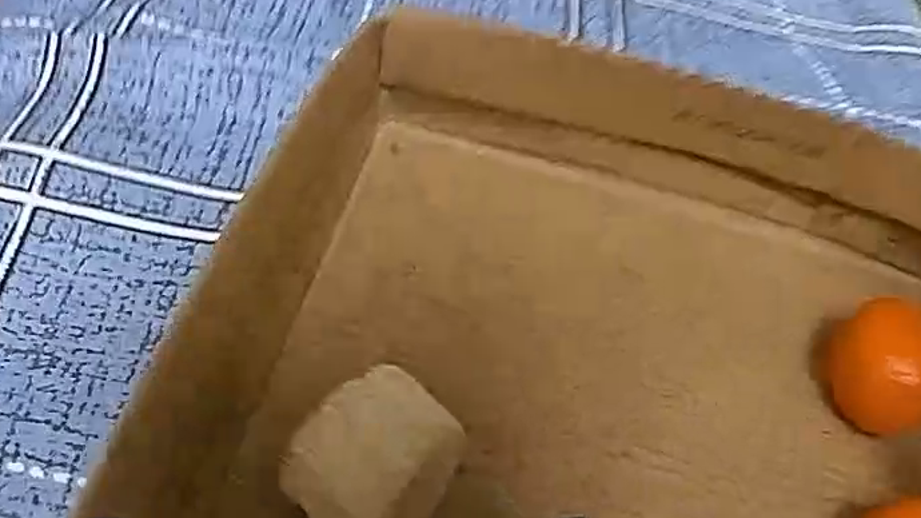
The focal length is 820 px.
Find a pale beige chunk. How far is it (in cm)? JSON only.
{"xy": [371, 469], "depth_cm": 13.9}
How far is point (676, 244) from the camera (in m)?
0.203
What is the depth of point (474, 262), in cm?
20.0
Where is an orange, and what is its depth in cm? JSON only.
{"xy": [888, 365], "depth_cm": 15.4}
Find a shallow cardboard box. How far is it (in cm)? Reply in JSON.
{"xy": [689, 126], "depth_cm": 19.4}
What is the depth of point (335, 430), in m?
0.142
